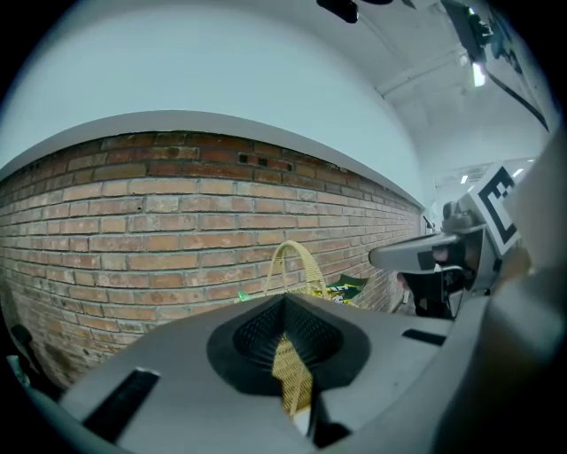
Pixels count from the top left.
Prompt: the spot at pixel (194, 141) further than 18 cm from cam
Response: Yes.

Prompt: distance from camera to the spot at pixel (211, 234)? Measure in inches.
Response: 15.7 in.

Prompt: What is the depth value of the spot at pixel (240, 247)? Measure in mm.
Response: 441 mm.

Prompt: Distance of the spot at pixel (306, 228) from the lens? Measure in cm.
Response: 57.4 cm.

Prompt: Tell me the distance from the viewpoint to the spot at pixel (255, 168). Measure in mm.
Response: 469 mm.

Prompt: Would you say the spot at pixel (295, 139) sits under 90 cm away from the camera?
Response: Yes.

